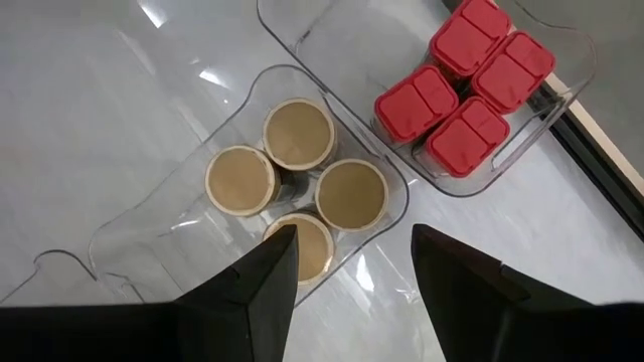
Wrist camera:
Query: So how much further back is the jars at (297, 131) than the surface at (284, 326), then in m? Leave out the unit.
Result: 0.179
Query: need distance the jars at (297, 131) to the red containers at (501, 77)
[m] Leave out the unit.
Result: 0.182
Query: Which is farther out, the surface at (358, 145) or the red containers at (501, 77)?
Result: surface at (358, 145)
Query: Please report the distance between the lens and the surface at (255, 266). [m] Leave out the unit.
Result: 0.073
